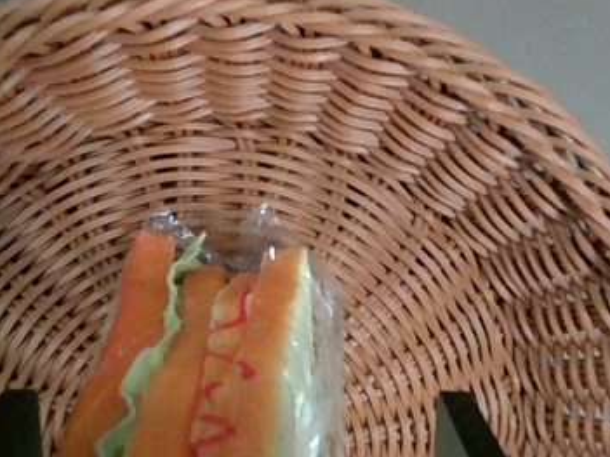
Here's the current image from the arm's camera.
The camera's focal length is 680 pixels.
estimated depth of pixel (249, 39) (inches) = 7.3
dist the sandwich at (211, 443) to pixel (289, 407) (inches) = 0.8
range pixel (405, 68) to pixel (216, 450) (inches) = 4.4
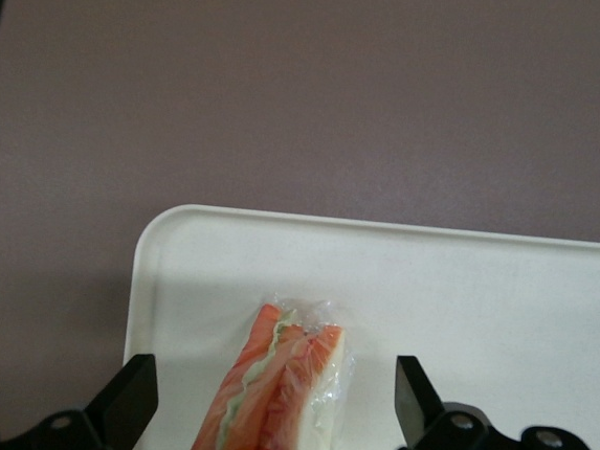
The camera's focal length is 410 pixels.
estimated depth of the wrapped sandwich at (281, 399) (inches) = 7.0
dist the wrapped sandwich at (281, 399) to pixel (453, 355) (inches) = 4.9
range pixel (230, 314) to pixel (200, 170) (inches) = 3.7
